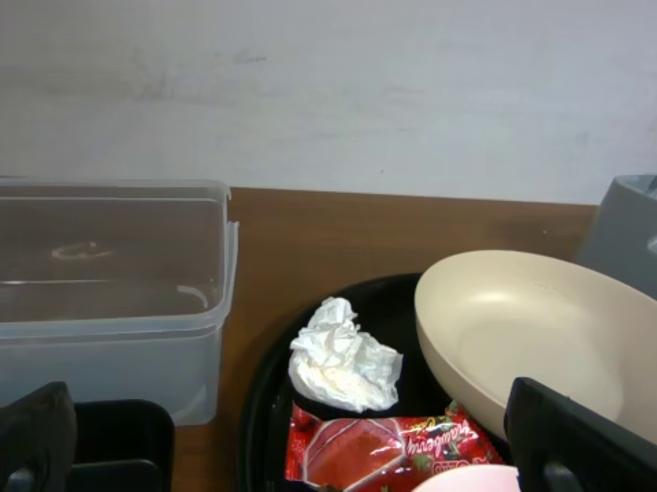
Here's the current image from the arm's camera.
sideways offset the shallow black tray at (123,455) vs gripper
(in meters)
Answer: 0.101 left
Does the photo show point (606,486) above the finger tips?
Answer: no
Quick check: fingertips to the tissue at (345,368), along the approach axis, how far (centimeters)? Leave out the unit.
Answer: 16.0
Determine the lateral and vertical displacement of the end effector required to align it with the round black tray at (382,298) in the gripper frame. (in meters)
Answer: 0.078 right; 0.151 down
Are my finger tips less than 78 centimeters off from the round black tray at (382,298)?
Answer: yes
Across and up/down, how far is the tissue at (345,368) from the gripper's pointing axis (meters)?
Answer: 0.032 right; 0.131 down
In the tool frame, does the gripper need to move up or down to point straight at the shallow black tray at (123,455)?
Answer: down
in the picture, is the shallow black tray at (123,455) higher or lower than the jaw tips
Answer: lower
